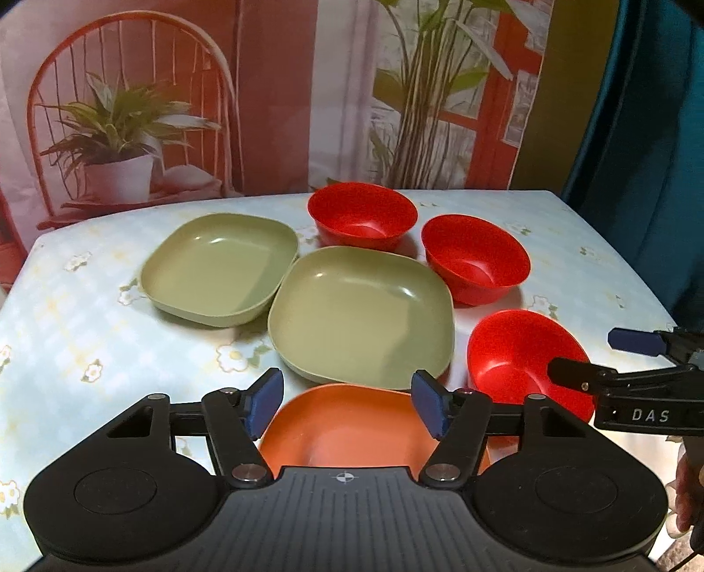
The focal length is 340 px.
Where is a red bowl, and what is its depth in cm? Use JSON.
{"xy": [478, 259], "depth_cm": 35.0}
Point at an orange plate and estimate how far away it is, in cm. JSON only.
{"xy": [341, 426], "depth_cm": 21.0}
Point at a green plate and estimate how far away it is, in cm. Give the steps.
Location: (360, 316)
Endpoints: (271, 309), (453, 325)
Apparent span = sqrt((453 - 271)**2 + (325 - 309)**2) = 183 px
Actual span ~ 14.7 cm
Distance from the camera = focal length * actual span / apparent span = 340 * 14.7 / 183 = 27.3 cm
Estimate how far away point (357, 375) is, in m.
0.25
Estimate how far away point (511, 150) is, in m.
0.51
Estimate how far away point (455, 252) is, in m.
0.35
